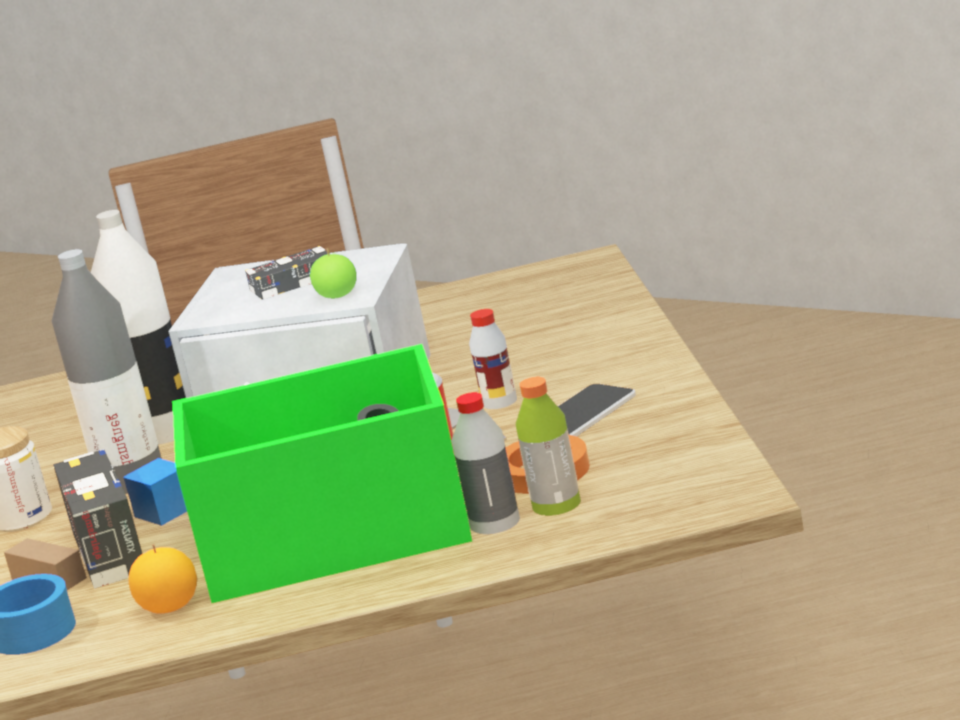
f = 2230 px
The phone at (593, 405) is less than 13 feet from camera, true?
Yes
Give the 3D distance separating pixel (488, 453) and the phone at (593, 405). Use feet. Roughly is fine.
1 foot
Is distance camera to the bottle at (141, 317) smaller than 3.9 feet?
No
